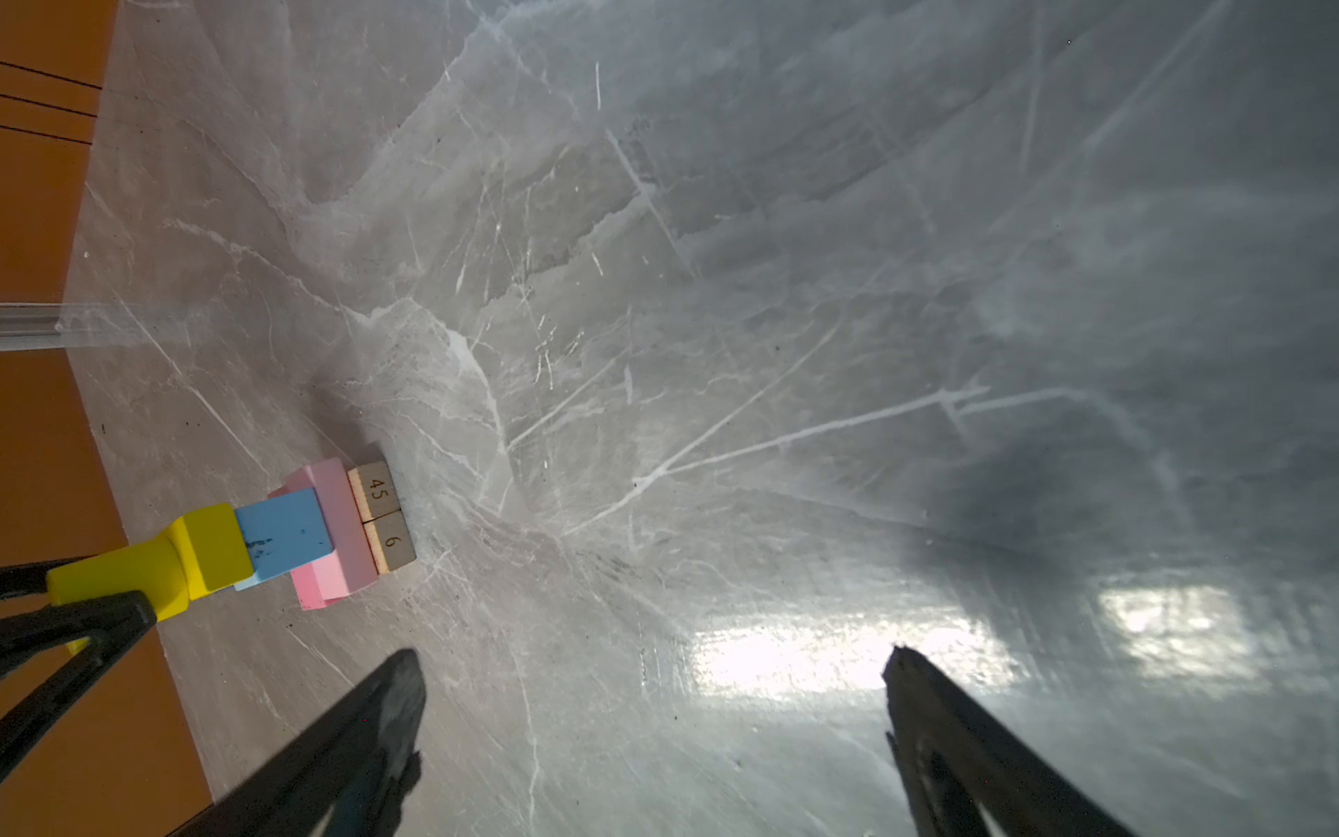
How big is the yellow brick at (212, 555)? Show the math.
Physical size ≈ 3.0 cm
Edge pixels: (193, 512), (226, 587)
Size in pixels = √((226 - 193)² + (587 - 512)²) = 82 px
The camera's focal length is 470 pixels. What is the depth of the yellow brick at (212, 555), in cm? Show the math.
Distance from the camera = focal length · physical size / size in pixels = 470 · 3.0 / 82 = 17.2 cm
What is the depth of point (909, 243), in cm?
10.5
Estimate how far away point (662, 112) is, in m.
0.131
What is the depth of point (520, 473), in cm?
18.5
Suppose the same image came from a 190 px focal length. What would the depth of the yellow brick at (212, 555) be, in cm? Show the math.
Distance from the camera = focal length · physical size / size in pixels = 190 · 3.0 / 82 = 7.0 cm
